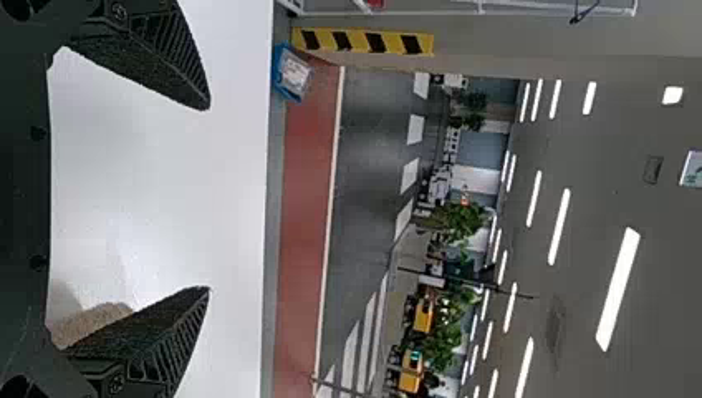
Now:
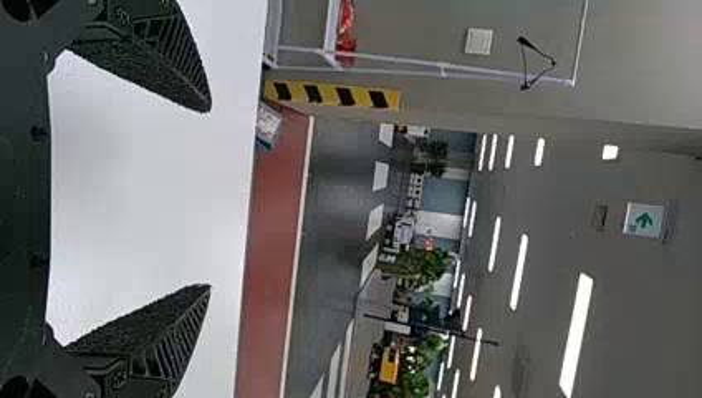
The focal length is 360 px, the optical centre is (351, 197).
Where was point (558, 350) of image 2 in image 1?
[597, 305]
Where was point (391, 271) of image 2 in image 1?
[426, 225]
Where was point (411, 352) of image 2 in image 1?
[445, 304]
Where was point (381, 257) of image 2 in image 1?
[416, 212]
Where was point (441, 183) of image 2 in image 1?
[479, 136]
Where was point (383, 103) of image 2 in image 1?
[416, 48]
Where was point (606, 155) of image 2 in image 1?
[667, 99]
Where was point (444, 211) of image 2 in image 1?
[481, 165]
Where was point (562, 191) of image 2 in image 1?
[611, 141]
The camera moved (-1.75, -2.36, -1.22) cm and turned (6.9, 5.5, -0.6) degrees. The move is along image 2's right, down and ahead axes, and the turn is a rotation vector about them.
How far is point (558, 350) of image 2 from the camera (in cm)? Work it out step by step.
Same point in image 1: (597, 305)
Lens distortion: small
Corrected for the turn = (597, 305) rotated by (-6.9, -5.5, 0.6) degrees = (557, 349)
Parallax in x = 557 - 558 = -1 px, too small to triangulate
Depth ~ 395.8 cm
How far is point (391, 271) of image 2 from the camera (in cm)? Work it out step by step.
Same point in image 1: (426, 225)
Lens distortion: small
Corrected for the turn = (426, 225) rotated by (-6.9, -5.5, 0.6) degrees = (391, 269)
Parallax in y = 269 - 271 = -2 px, too small to triangulate
Depth ~ 852.8 cm
